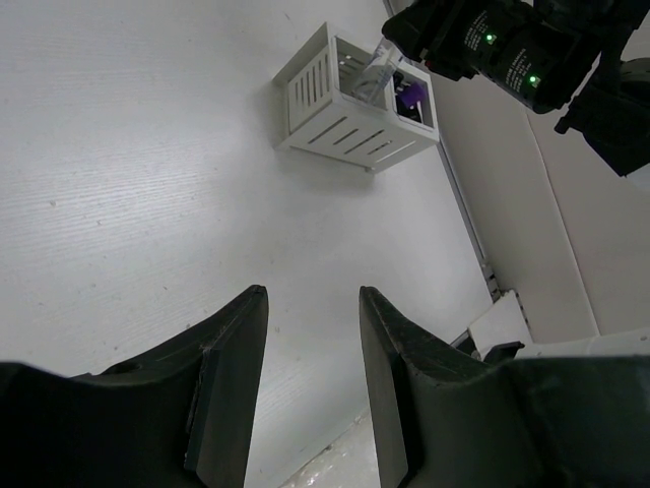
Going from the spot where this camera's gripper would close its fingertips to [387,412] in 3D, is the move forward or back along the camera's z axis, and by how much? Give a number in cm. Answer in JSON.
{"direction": "back", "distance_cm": 6.5}

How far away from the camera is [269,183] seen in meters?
0.517

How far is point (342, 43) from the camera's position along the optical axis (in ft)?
1.545

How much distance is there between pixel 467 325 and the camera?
2.344 ft

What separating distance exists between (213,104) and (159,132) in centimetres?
8.3

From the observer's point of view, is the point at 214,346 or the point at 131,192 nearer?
the point at 214,346

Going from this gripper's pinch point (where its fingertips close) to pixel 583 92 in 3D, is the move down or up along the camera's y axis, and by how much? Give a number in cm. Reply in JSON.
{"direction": "up", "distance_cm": 13.2}

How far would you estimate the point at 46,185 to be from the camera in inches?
14.42

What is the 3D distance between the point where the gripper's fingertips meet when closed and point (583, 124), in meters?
0.270

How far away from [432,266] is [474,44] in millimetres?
405

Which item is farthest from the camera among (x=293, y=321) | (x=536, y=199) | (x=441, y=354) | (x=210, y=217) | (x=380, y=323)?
(x=536, y=199)

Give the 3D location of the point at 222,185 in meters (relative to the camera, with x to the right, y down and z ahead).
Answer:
(-0.126, -0.077, 0.477)

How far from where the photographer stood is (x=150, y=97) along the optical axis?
444 millimetres

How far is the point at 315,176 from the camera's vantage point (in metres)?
0.566

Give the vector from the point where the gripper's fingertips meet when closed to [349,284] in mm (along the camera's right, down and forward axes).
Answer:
(37, 33, 416)

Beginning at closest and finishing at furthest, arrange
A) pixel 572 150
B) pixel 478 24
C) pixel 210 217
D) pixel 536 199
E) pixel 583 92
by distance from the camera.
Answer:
pixel 583 92 < pixel 478 24 < pixel 210 217 < pixel 572 150 < pixel 536 199

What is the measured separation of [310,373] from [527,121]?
58.4cm

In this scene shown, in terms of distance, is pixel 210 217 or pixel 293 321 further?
pixel 293 321

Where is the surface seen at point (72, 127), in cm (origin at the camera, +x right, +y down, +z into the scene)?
(-25.3, -12.1, 38.9)

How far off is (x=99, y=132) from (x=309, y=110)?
0.230 meters

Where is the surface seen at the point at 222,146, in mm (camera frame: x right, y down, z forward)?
(-129, -126, 487)

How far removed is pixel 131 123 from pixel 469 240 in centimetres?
61.1

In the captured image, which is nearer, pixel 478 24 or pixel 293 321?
pixel 478 24

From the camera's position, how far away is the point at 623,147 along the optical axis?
0.965ft

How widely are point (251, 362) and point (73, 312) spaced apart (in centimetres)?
32.1

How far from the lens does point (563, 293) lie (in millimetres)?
759

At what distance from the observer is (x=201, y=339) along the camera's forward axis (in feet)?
0.302
